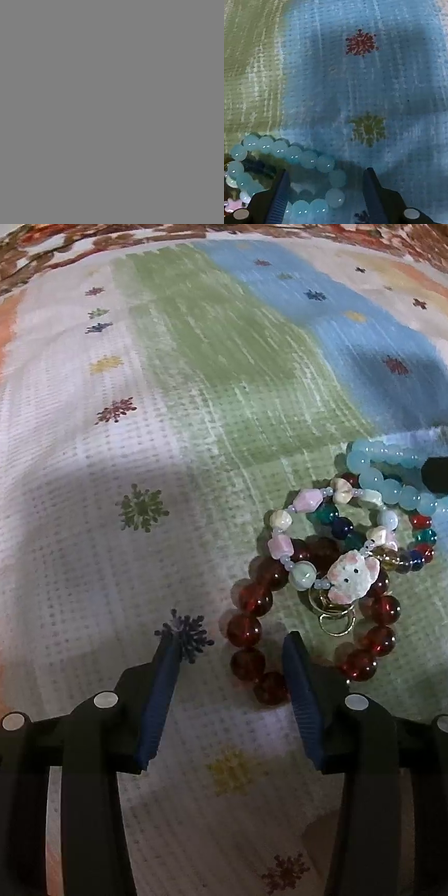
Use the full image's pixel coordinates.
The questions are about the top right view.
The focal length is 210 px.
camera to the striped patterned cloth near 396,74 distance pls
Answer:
The picture puts the striped patterned cloth near 396,74 at a depth of 5.0 inches.
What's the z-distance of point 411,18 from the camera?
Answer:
Along the camera's viewing axis, point 411,18 is 5.3 inches out.
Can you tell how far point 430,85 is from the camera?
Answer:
The range from the camera to point 430,85 is 4.7 inches.
